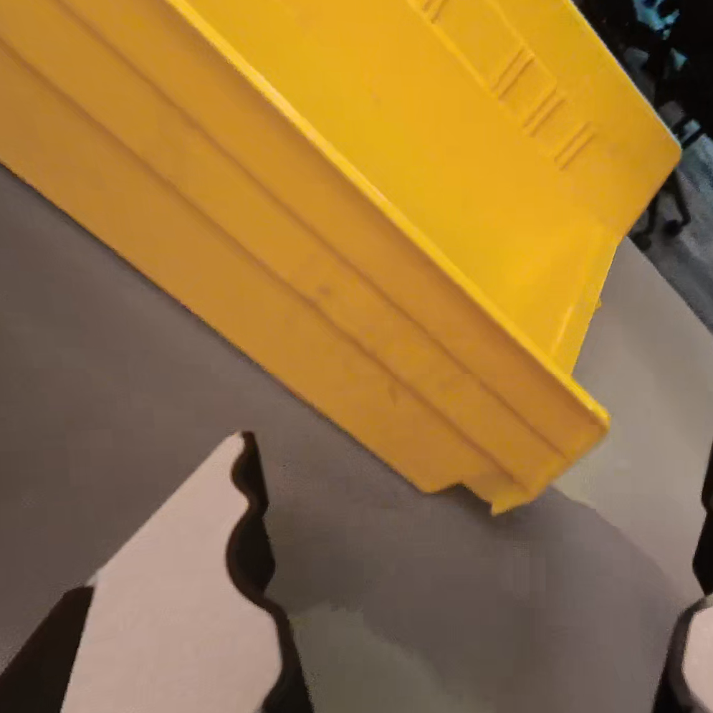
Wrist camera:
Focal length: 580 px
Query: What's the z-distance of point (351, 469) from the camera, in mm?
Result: 229 mm.
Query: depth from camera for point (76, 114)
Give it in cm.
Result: Around 18.6 cm.
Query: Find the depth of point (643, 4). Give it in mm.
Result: 3590 mm or so.
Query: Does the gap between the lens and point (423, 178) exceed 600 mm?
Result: no
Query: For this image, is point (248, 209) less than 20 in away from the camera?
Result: yes
